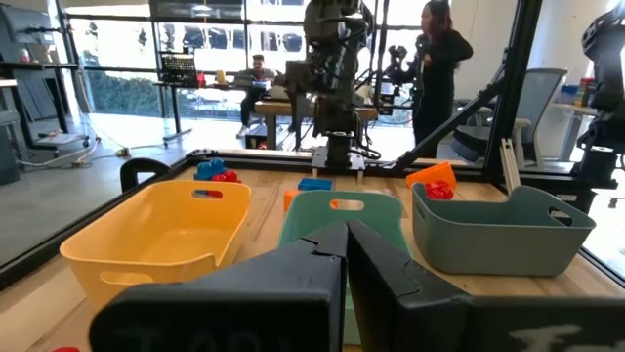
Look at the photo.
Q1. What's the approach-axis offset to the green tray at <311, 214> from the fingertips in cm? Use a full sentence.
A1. The remaining forward travel before the fingers are even with the green tray at <311, 214> is 30.5 centimetres.

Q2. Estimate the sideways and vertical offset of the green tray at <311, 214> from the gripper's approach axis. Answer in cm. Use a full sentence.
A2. It's 1.8 centimetres to the left and 14.4 centimetres down in the gripper's frame.

